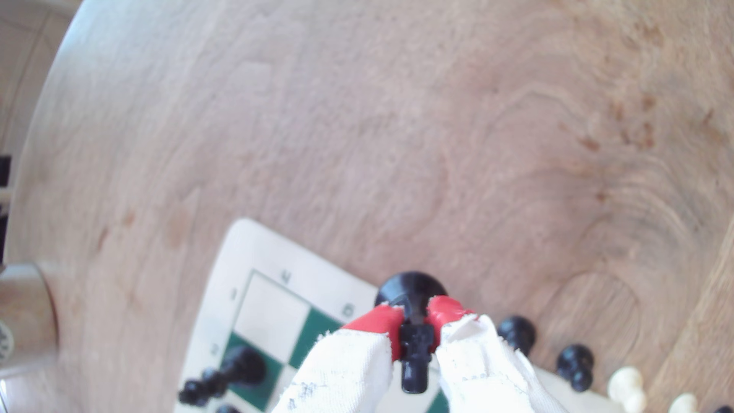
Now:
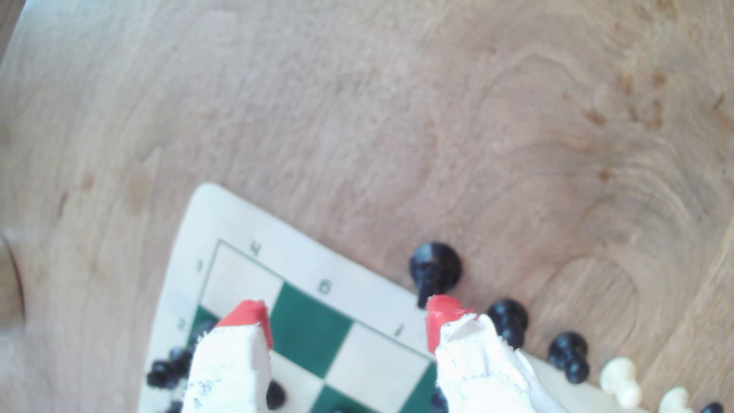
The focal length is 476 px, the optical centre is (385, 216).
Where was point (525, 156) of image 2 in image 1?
[527, 183]
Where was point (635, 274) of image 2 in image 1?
[637, 286]
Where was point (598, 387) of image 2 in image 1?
[605, 396]
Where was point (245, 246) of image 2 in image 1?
[276, 275]
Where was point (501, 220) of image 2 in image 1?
[508, 243]
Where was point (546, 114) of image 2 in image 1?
[544, 145]
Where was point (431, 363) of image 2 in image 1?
hidden
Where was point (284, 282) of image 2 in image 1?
[312, 307]
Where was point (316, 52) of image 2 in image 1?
[340, 100]
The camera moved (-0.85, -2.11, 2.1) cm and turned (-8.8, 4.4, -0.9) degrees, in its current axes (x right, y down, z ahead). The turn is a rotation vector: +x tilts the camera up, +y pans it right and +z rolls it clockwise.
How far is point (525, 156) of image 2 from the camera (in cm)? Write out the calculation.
Match in image 1: (527, 183)
Lens distortion: small
Corrected for the turn = (527, 183) rotated by (8.8, -4.4, 0.9) degrees = (492, 112)
Disparity in y = 112 - 156 = -44 px
Pixels from centre = 112 - 216 = -104 px
Depth = (focal length · move down - pixels from centre · move ahead) / disparity = (476 · (-2.11) - (-104) · 2.1) / (-44) = (-1004.36 - (-218.4)) / (-44) = -785.96 / (-44) = 17.9 cm
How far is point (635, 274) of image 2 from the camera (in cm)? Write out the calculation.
Match in image 1: (637, 286)
Lens distortion: too large to triangulate
Depth ≈ 18.2 cm
